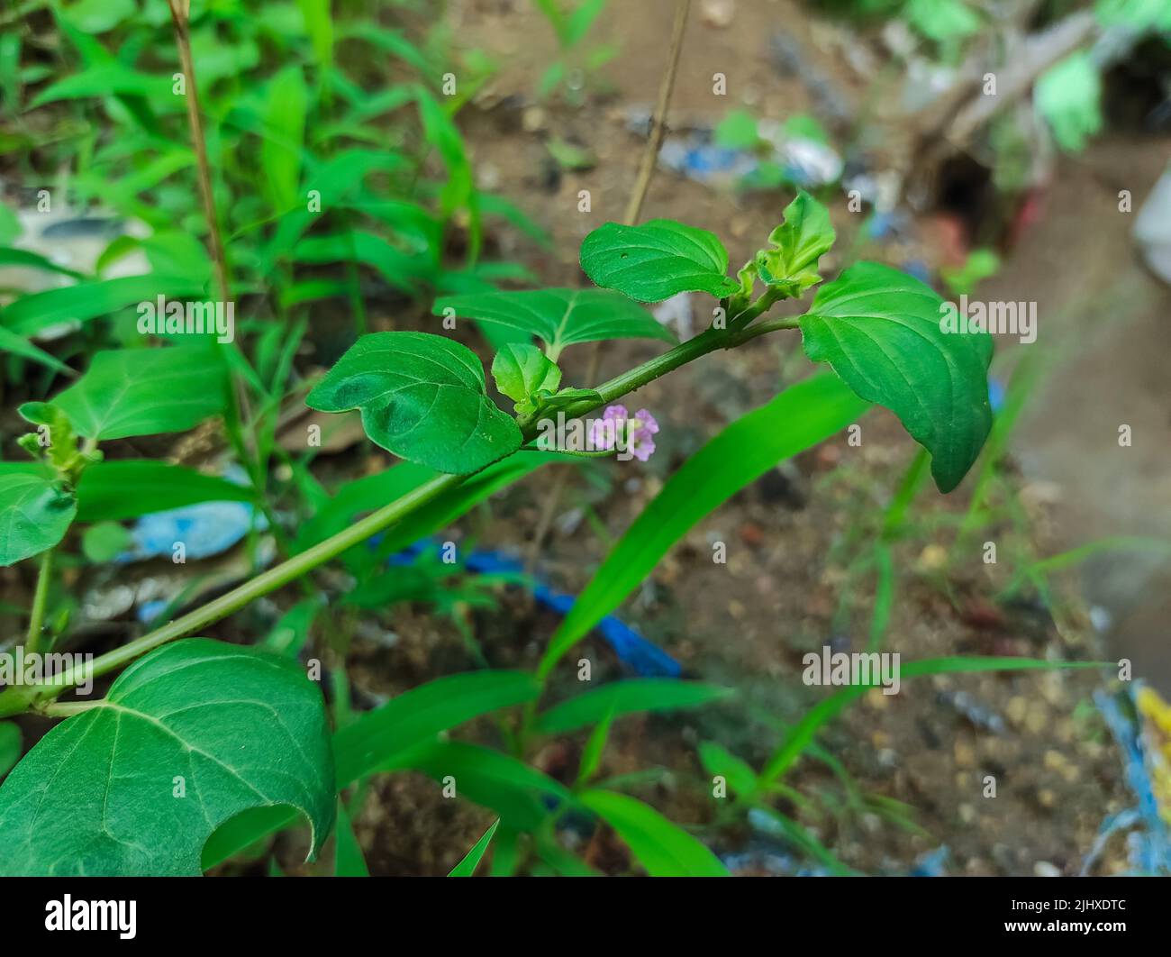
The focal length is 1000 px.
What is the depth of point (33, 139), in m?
0.28
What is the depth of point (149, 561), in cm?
21.3
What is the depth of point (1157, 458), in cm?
32.4
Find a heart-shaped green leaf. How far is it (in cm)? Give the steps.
Position in the image: (560, 315)
Opposite edges: (436, 304), (672, 336)
Apparent span = √((672 - 436)² + (336 - 304)²) = 238 px
Real span ≈ 3.3 cm
Depth = focal length · real span / apparent span = 1000 · 3.3 / 238 = 13.9 cm
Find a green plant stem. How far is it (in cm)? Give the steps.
Position in the image: (363, 524)
Opposite edges: (0, 712), (785, 326)
Apparent span = √((785 - 0)² + (712 - 326)²) = 875 px
Real span ≈ 10.9 cm
Depth = focal length · real span / apparent span = 1000 · 10.9 / 875 = 12.5 cm
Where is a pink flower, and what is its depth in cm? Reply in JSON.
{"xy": [625, 430], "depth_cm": 12.5}
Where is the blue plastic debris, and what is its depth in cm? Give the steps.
Position in the image: (561, 605)
Opposite edges: (376, 536), (680, 670)
Apparent span = √((680 - 376)² + (670 - 536)²) = 332 px
Real span ≈ 7.7 cm
Depth = focal length · real span / apparent span = 1000 · 7.7 / 332 = 23.2 cm
